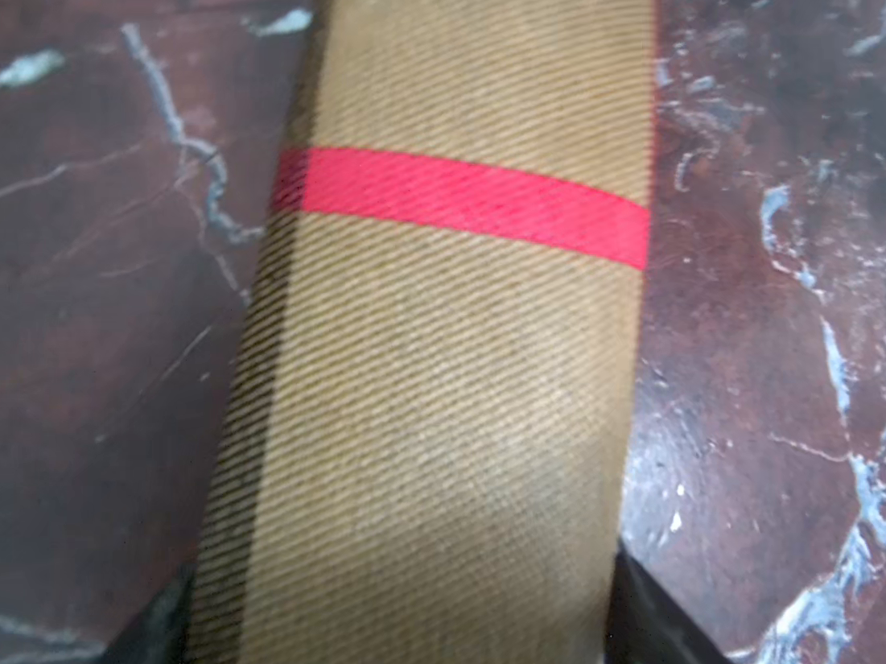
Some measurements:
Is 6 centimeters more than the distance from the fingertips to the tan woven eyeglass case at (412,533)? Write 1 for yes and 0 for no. 1
